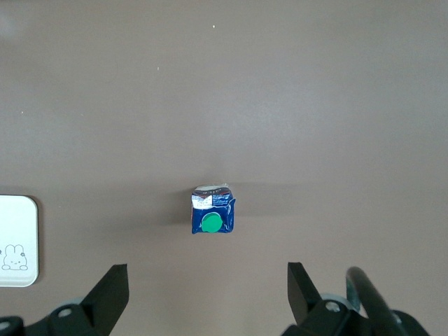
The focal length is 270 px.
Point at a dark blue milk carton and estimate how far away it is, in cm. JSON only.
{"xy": [212, 199], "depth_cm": 44.1}
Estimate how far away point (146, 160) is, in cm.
62.7
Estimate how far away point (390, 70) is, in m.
0.612
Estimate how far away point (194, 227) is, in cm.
44.7
